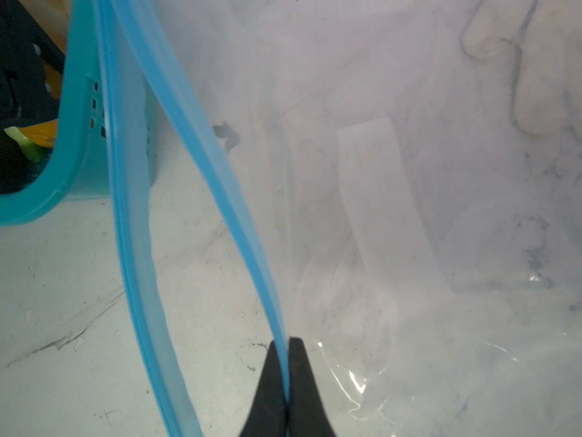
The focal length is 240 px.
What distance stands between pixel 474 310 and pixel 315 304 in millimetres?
111

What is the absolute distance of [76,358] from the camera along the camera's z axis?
20.0cm

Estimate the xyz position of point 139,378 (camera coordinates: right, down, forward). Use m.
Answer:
(-0.120, 0.119, 0.193)

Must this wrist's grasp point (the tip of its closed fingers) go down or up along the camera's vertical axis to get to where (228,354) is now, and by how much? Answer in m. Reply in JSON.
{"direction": "down", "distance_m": 0.049}

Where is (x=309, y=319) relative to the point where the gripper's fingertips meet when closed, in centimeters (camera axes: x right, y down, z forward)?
(1.7, 2.3, 9.2)

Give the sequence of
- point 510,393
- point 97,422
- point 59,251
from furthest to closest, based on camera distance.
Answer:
point 59,251 > point 97,422 > point 510,393

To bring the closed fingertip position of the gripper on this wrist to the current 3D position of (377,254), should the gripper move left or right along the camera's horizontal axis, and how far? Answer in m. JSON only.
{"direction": "right", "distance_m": 0.069}

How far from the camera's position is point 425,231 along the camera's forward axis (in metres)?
0.188

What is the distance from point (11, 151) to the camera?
0.205 metres

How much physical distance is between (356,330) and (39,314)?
0.877 ft

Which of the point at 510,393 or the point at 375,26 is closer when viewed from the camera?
the point at 510,393

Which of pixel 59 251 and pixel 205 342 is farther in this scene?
pixel 59 251

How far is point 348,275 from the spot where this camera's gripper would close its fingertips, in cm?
10.5

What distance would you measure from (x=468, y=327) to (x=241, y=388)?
0.552 feet

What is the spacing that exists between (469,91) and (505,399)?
209 millimetres

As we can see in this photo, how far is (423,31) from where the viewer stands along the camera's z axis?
20.7cm

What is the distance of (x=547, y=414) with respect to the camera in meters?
0.167

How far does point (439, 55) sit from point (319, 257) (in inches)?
7.26

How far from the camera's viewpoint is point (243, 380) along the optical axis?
0.186 m

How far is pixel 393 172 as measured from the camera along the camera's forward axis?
195mm

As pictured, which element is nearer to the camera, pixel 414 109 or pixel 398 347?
pixel 398 347

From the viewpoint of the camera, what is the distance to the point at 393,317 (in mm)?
182

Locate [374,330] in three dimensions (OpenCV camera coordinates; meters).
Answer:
(0.061, 0.076, 0.182)

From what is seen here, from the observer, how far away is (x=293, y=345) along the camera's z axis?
0.087 metres

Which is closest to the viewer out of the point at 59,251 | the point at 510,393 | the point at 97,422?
the point at 510,393

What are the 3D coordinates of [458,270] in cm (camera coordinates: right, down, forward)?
(12.1, 3.5, 18.2)
